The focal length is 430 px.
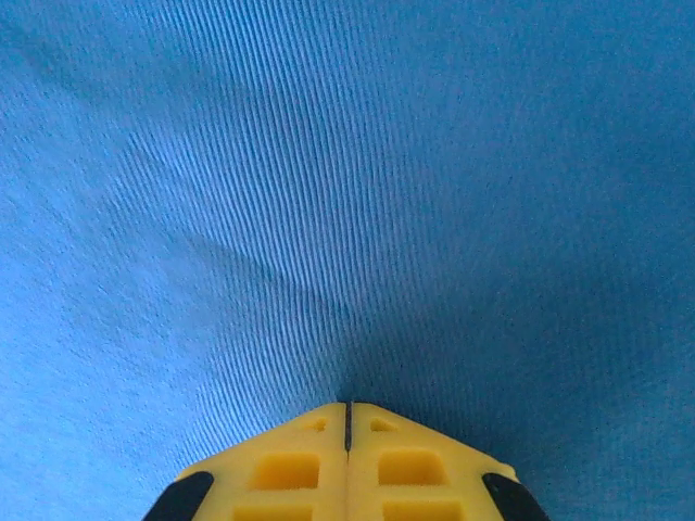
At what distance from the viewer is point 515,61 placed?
0.246 ft

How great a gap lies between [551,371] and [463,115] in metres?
0.053

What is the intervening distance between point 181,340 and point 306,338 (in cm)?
3.1

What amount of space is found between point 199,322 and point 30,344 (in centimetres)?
5.0

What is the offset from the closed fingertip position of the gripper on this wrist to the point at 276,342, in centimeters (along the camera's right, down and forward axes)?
(-1.7, -1.8, 0.3)

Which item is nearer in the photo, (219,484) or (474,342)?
(219,484)

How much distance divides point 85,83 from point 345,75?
0.058 meters

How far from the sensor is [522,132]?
7.7 cm

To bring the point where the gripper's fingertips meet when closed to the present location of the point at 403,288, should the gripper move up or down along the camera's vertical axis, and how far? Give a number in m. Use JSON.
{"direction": "up", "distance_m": 0.031}

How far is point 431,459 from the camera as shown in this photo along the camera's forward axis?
0.229 ft

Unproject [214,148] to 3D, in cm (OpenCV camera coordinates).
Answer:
(-2.8, -2.5, 9.0)

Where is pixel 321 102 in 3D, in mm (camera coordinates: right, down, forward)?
(-5, -32, 83)

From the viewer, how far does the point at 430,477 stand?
0.232ft

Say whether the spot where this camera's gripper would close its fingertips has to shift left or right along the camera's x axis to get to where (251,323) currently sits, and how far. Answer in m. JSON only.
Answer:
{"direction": "left", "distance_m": 0.022}

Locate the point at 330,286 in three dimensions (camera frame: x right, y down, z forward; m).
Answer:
(-0.004, 0.004, 0.091)

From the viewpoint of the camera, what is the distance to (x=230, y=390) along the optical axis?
10.2 cm

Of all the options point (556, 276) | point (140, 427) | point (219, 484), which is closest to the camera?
point (219, 484)

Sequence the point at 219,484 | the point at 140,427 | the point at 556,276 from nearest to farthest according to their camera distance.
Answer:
1. the point at 219,484
2. the point at 556,276
3. the point at 140,427

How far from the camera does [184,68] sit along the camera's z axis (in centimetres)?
8.8

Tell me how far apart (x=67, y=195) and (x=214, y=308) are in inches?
1.76

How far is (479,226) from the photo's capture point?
0.271ft

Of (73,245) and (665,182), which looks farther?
(73,245)

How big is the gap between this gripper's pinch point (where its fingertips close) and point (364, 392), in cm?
0.8

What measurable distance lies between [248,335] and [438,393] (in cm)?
4.4

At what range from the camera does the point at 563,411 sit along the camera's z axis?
87 millimetres

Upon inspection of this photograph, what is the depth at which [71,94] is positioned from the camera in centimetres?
9.4

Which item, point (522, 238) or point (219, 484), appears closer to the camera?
point (219, 484)
